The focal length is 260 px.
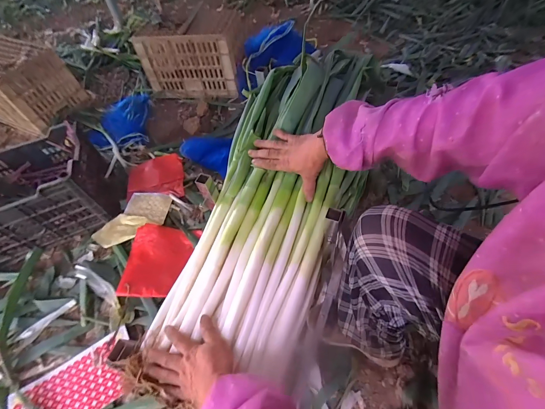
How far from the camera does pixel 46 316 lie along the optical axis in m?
0.81

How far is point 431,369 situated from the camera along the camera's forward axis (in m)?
0.66

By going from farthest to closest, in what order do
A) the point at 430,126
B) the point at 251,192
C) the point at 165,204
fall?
1. the point at 165,204
2. the point at 251,192
3. the point at 430,126

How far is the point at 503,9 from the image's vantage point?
5.522 ft

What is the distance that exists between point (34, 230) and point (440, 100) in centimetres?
115.8

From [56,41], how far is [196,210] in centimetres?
207.2

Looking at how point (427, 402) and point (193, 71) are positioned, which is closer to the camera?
point (427, 402)

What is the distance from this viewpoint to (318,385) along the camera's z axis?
64.2 centimetres

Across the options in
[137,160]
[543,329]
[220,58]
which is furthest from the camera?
[220,58]

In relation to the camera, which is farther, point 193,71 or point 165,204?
point 193,71

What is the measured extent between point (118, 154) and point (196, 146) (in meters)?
0.38

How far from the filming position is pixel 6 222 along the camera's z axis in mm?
825

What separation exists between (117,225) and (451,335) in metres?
0.99

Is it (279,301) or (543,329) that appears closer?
(543,329)

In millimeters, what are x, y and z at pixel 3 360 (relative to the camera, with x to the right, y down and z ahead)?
(-752, 437, 744)

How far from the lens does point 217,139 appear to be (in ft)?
3.87

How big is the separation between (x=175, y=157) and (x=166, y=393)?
89.7 cm

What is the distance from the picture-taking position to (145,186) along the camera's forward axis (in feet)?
3.40

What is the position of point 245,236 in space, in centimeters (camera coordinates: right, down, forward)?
(-5.5, 6.4, 52.5)

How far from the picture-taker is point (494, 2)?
1.73 metres

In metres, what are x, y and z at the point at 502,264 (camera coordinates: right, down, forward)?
(0.218, 0.057, 0.247)

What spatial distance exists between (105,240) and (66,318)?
254 millimetres

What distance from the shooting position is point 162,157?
1.12m
